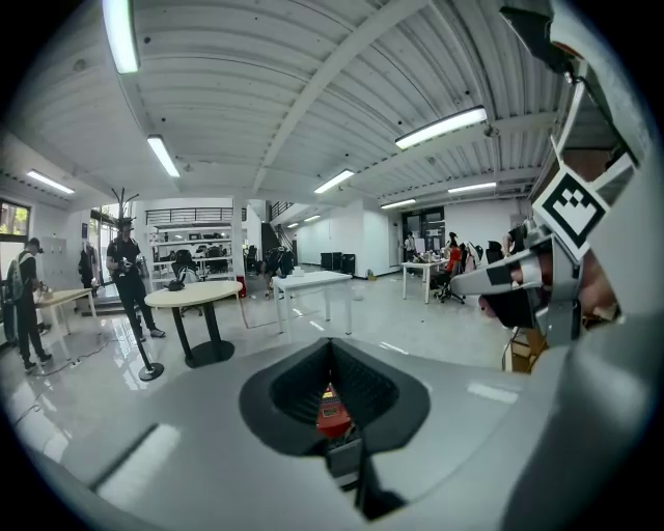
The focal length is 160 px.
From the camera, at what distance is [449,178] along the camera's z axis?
3.050m

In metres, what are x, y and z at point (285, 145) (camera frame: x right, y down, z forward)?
(-0.720, -1.929, 2.074)

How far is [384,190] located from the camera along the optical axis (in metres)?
4.129

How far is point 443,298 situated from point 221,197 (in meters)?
5.467

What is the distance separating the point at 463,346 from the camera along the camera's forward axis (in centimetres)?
125.1

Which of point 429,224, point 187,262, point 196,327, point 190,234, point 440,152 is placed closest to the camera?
point 196,327

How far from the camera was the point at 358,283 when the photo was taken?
451.5 cm

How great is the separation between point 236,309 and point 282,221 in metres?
3.959

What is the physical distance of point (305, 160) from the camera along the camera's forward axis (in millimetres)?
2545

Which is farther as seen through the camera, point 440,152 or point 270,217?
point 270,217

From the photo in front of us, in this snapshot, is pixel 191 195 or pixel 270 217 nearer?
pixel 191 195

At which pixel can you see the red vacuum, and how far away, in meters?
(333,413), 0.510 meters

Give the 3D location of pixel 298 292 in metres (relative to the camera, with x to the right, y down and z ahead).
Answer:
(-0.787, 0.615, 3.662)

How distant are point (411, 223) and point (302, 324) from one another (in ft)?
18.701

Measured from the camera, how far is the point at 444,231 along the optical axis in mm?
4806

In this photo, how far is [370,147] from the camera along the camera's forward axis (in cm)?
219.9

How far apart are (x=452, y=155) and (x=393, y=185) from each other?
1755mm

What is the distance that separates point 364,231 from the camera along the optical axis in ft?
15.780
